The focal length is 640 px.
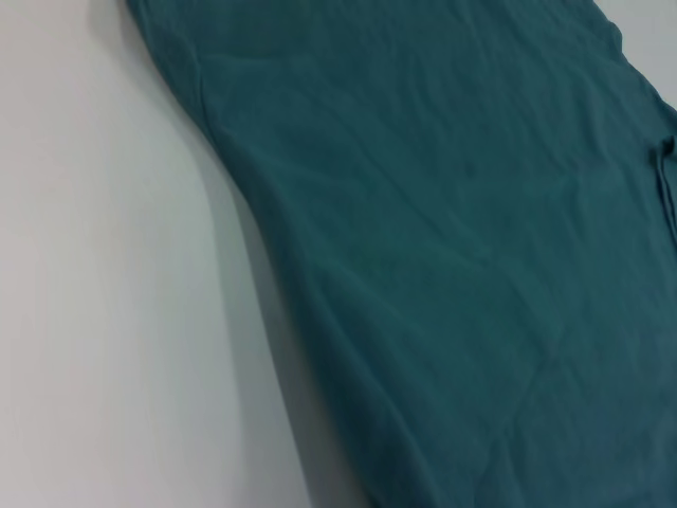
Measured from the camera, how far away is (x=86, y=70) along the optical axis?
0.256m

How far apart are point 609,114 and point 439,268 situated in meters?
0.300

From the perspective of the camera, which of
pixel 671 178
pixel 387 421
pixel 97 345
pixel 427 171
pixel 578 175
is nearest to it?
pixel 97 345

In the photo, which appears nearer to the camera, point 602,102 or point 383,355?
point 383,355

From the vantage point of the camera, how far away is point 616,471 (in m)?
0.283

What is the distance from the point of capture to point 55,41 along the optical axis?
25.6 centimetres

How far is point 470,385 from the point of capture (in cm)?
26.1

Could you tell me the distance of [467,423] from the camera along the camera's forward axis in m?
0.249

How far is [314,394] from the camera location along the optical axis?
0.227 m

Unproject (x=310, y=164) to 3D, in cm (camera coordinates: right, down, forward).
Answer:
(-0.9, -4.2, 28.9)

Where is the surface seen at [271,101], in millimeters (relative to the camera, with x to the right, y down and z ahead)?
(-28, -73, 300)

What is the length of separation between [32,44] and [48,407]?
0.478ft

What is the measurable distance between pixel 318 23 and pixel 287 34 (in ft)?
0.106

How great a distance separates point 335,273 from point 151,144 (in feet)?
0.288

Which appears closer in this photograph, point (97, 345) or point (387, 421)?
point (97, 345)

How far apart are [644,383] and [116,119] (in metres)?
0.281

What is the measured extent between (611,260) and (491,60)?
168 millimetres

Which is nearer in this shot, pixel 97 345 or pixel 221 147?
pixel 97 345

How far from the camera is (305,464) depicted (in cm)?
21.1

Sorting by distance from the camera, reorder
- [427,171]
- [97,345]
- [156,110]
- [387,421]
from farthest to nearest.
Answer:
[427,171]
[156,110]
[387,421]
[97,345]

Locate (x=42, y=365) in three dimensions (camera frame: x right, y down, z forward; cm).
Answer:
(-8.2, 3.0, 18.5)

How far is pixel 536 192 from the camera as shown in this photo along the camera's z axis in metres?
0.385

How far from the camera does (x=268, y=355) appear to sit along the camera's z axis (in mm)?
226
